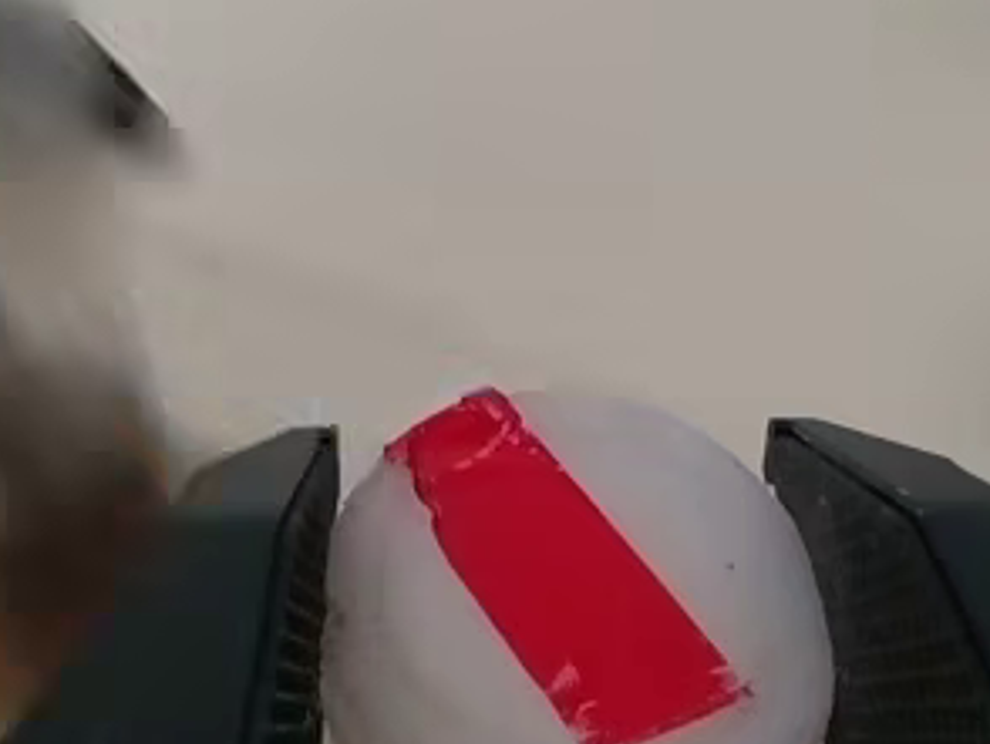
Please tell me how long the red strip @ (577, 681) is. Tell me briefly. Probably 1 inch.
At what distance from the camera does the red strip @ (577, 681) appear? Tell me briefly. It's roughly 3 inches from the lens.
